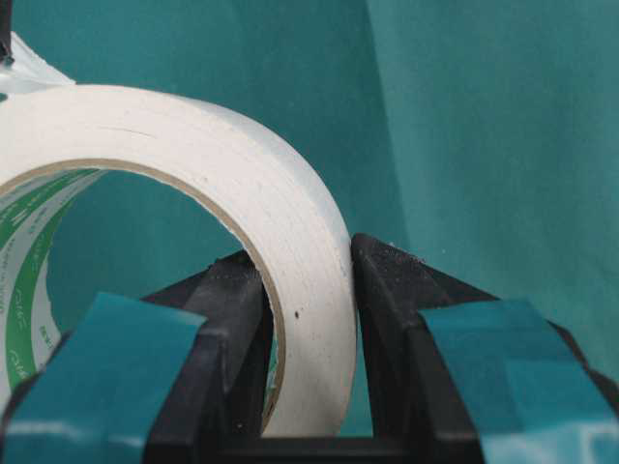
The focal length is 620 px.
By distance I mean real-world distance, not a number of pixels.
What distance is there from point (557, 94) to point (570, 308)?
0.304 feet

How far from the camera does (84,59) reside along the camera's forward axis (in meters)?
0.258

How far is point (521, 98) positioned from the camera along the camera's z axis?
260 millimetres

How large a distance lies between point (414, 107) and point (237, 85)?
7.5cm

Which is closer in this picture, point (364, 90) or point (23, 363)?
point (23, 363)

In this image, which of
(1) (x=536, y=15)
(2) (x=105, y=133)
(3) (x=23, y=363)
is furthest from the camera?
(1) (x=536, y=15)

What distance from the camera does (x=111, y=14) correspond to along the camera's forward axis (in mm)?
257

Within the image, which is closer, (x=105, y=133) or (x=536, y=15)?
(x=105, y=133)

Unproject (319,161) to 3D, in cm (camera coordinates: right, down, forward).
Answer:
(0.9, -2.8, 26.2)

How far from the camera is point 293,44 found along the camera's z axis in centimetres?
25.8

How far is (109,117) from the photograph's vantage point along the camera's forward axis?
11.5 cm

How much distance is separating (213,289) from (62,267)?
179mm

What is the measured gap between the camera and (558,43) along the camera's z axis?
257mm

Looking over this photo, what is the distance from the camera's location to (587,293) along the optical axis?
0.267 m

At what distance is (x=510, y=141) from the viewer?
0.261 m

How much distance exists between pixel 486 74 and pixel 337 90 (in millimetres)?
63

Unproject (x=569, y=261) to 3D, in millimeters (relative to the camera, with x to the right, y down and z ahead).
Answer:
(117, 15, 265)

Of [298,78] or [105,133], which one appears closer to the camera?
[105,133]

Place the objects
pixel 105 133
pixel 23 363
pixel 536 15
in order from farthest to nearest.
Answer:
pixel 536 15 > pixel 23 363 > pixel 105 133

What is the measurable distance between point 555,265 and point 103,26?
21.8 cm

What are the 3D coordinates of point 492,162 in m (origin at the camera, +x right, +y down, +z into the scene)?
(0.083, -0.028, 0.262)

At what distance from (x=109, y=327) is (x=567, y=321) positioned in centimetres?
23.5

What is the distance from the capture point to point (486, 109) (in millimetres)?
260
